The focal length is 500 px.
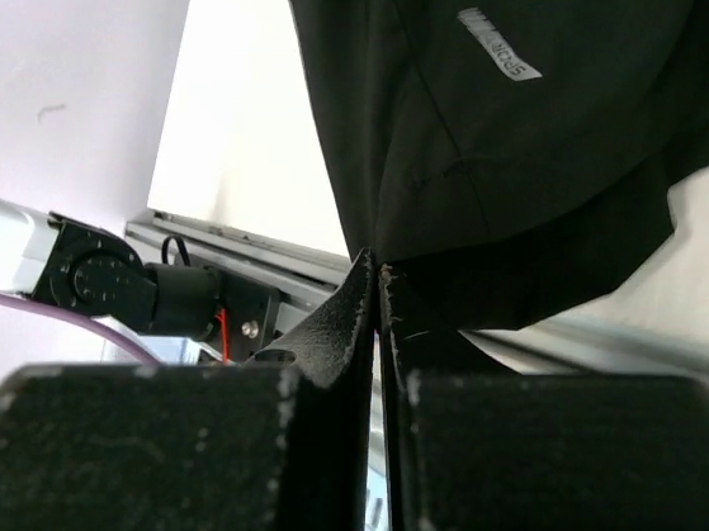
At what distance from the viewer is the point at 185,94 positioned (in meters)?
0.703

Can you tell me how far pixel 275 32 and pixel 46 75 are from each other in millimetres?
321

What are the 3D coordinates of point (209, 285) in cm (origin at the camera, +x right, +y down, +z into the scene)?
(-13.3, 1.9, 46.4)

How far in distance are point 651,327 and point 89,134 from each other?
70.3 centimetres

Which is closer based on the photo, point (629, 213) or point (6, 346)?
point (629, 213)

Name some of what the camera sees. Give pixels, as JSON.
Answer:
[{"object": "shorts", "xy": [497, 115]}]

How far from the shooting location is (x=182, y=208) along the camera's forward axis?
625 mm

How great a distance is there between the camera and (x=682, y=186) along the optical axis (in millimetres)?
212

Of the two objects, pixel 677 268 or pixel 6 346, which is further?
pixel 6 346

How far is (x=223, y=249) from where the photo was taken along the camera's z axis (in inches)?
20.41

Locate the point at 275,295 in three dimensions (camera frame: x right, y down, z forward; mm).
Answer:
(-64, 25, 413)

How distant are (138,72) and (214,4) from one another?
0.474 feet

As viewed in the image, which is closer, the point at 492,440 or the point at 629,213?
the point at 492,440

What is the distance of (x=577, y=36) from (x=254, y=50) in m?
0.440

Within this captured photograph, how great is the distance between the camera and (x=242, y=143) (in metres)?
0.537

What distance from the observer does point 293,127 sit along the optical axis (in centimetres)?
46.4

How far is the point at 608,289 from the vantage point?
0.227m

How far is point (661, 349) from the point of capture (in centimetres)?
19.9
